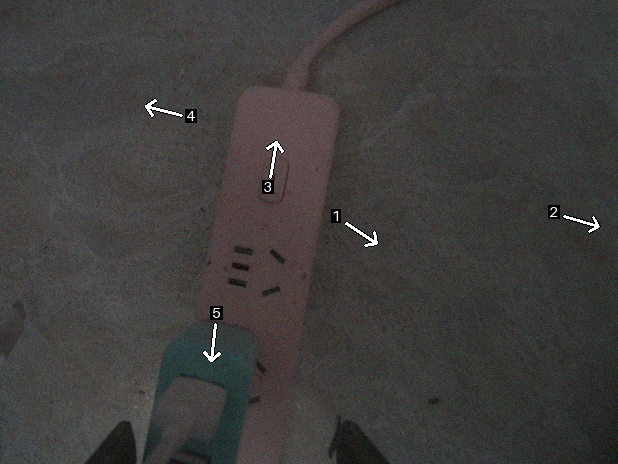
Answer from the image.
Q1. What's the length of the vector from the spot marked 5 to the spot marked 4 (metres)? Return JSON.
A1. {"result_m": 0.14}

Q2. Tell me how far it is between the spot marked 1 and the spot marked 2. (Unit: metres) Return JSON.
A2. {"result_m": 0.10}

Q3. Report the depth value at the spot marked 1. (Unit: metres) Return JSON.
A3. {"result_m": 0.17}

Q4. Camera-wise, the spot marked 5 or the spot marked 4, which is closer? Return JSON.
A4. {"result": "spot marked 5"}

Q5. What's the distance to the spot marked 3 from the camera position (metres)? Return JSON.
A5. {"result_m": 0.14}

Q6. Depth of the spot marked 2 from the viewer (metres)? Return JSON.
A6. {"result_m": 0.18}

